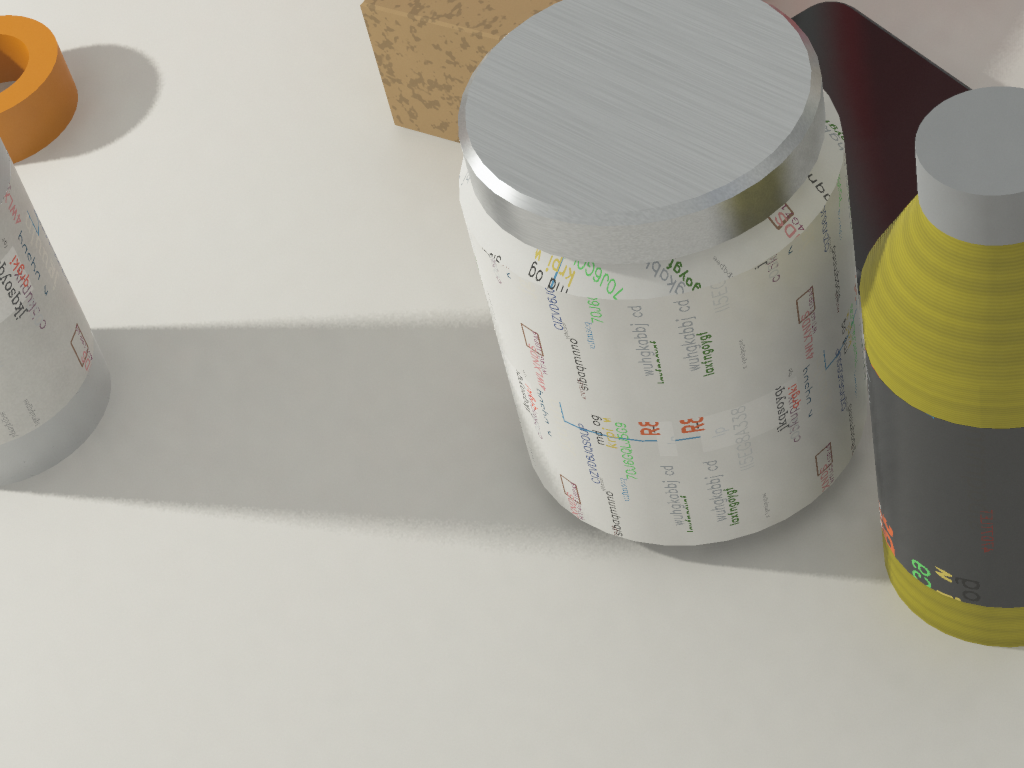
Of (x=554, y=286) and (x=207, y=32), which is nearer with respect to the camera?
(x=554, y=286)

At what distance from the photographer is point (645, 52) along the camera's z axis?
47.3 centimetres

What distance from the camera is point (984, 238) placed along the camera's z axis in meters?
0.412

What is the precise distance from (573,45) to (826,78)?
0.493 feet

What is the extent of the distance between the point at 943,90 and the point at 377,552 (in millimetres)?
202

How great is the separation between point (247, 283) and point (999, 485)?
0.242 metres

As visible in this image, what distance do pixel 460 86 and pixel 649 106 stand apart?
15.8 centimetres

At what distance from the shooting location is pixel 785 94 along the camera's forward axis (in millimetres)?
456

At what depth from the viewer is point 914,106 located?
0.596m

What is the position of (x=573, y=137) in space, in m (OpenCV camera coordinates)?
(0.013, -0.051, 0.459)

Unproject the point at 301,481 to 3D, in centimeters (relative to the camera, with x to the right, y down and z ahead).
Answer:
(-5.3, 2.5, 55.7)

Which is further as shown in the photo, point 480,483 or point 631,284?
point 480,483

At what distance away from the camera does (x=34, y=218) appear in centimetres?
54.8

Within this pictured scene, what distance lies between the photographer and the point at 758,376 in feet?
1.562

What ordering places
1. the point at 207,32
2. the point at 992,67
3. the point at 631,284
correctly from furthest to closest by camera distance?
1. the point at 207,32
2. the point at 992,67
3. the point at 631,284

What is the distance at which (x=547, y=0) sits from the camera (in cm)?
59.4

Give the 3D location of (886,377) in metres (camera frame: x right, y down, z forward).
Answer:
(0.075, -0.001, 0.443)

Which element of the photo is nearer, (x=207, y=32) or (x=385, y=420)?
(x=385, y=420)

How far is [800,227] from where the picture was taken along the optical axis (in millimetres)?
457

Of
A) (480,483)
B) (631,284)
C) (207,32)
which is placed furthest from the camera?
(207,32)

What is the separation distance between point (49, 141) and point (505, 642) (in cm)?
24.5

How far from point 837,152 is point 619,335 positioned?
0.061 meters

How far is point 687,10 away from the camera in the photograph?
480 millimetres
